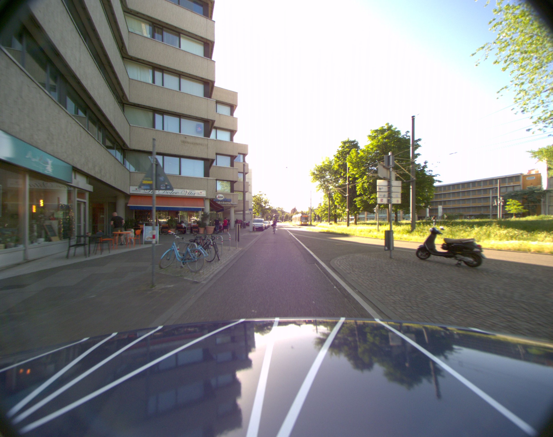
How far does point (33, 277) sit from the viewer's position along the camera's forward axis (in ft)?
17.0

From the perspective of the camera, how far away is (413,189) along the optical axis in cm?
1822

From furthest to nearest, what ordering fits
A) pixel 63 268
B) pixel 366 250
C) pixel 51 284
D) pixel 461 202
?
pixel 461 202
pixel 366 250
pixel 63 268
pixel 51 284

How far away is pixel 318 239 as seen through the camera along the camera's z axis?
17004 mm

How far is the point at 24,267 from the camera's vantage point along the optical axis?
5.90 meters

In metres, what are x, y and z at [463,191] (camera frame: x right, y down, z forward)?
(72.57, -11.31, 75.66)

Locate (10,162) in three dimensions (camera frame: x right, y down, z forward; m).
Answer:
(-6.97, -1.52, 5.07)

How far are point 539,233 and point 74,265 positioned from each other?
25.2 metres

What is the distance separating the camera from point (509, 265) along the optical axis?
695 cm

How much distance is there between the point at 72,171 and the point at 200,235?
1026 cm

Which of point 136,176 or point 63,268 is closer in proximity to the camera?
point 63,268

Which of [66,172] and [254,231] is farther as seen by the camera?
[254,231]

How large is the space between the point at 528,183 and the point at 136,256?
335 ft

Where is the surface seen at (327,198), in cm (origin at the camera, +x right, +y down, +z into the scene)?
(1195, -519, 4647)

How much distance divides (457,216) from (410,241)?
79.0 metres

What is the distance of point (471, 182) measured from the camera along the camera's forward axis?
74.0 m

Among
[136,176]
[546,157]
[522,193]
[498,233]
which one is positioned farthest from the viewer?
[522,193]

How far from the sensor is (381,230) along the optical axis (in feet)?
73.1

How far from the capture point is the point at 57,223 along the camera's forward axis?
7622 mm

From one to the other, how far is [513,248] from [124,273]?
1608 cm

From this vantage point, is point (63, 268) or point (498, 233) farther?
point (498, 233)

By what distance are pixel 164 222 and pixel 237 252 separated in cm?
1230

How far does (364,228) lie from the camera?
26.9m
